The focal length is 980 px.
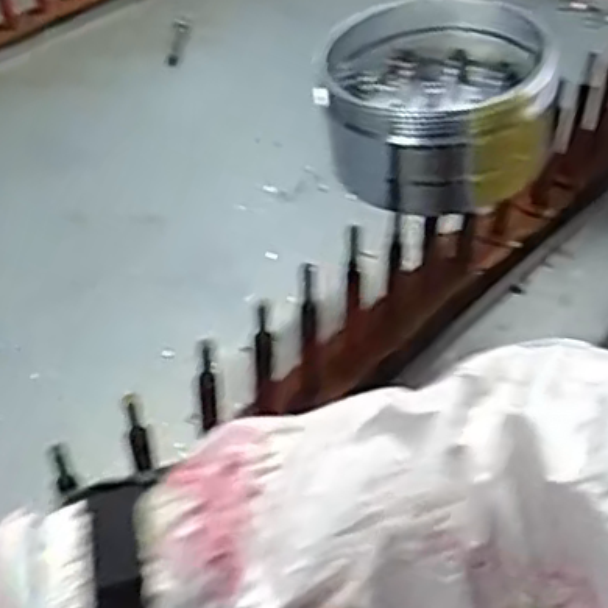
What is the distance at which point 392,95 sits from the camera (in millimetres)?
739

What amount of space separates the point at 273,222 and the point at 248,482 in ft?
1.831

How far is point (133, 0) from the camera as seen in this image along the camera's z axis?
1.199 meters

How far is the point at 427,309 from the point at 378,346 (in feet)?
0.228

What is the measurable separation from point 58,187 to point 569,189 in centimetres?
48.7

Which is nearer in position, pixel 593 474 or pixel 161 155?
pixel 593 474

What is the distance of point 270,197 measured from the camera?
0.947m

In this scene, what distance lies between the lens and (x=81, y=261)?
90.9 centimetres

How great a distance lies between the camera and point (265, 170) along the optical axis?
3.181 feet

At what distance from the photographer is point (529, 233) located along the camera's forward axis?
2.907 ft

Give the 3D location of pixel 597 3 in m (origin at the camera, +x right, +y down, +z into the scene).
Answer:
(0.239, -0.245, 0.806)

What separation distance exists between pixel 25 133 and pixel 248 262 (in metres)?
0.298

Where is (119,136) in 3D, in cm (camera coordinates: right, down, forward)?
(-19.3, -17.4, 102.0)

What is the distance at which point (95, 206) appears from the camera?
0.947m

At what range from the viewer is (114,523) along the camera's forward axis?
0.384 metres

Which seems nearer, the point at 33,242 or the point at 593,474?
the point at 593,474

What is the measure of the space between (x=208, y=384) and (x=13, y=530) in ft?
0.818

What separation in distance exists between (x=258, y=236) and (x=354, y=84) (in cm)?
21.8

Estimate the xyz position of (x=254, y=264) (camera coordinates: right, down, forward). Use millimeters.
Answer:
(-45, -36, 891)

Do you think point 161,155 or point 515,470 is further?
point 161,155

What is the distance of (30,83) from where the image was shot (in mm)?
1066
